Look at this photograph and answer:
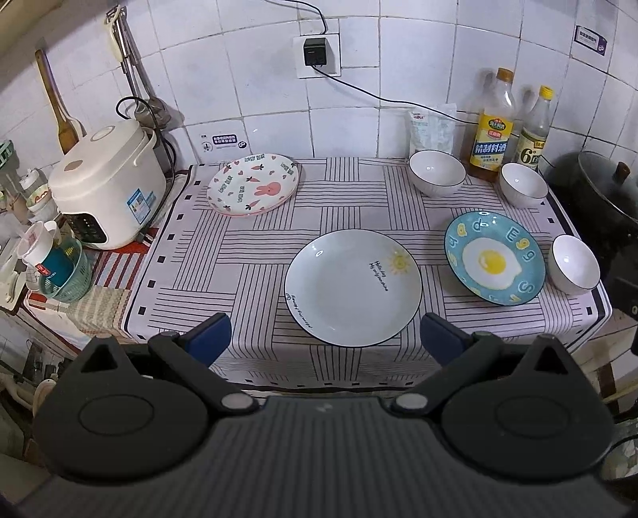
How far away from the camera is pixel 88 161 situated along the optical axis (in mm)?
414

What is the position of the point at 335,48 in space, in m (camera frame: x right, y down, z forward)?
(0.025, -0.382, 0.472)

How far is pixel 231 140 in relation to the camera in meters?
0.647

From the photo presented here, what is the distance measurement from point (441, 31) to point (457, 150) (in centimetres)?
29.7

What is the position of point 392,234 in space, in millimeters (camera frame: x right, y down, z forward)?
(125, -26, 516)

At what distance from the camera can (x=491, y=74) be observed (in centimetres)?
47.3

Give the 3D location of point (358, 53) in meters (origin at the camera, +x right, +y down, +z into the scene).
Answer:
(0.070, -0.378, 0.482)

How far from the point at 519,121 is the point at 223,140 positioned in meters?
0.707

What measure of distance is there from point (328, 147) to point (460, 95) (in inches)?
12.85

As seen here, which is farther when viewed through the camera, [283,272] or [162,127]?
[162,127]

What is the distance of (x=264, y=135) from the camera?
2.100 ft

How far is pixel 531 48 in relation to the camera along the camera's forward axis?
0.398 meters

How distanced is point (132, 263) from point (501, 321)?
68.3 centimetres

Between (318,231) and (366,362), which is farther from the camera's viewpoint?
(318,231)

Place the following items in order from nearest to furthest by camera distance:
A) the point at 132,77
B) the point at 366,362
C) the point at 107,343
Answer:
the point at 107,343
the point at 366,362
the point at 132,77

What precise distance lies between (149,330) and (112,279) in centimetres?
17.5

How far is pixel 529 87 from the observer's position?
472mm

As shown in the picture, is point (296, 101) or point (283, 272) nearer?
point (283, 272)

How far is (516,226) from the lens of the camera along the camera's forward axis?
18.55 inches

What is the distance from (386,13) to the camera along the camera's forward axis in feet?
1.344

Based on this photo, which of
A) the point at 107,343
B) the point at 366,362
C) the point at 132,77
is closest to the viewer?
the point at 107,343

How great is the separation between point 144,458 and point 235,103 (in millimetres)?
660

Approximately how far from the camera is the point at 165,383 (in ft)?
0.200
